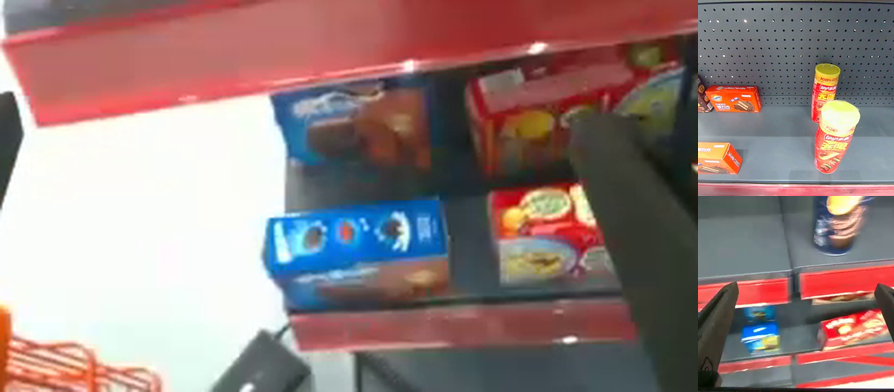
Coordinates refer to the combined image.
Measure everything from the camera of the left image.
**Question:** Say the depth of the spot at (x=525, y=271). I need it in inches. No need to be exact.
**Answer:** 22 inches

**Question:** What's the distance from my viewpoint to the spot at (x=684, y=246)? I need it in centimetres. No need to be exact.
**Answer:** 10 centimetres

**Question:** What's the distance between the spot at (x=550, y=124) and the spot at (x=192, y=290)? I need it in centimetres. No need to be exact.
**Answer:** 71 centimetres

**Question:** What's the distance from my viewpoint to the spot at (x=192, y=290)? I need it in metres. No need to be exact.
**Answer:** 1.12 metres

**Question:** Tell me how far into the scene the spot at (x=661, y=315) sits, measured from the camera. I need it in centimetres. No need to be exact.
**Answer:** 11 centimetres

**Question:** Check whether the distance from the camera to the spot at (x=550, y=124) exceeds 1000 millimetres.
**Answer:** no

